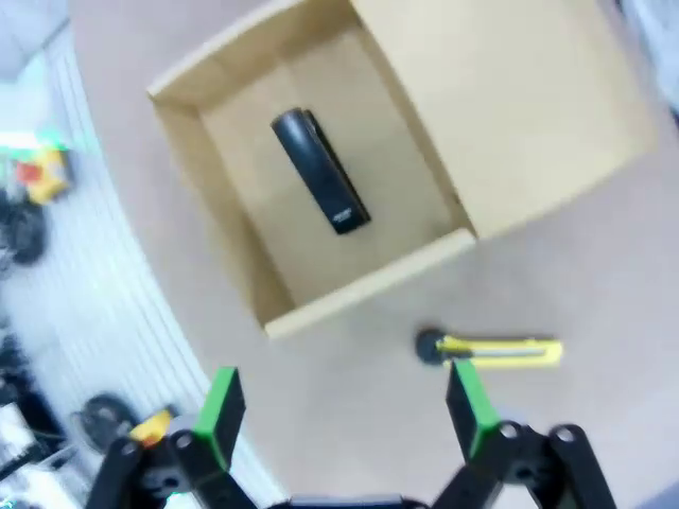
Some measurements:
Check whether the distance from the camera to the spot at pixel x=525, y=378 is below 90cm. yep
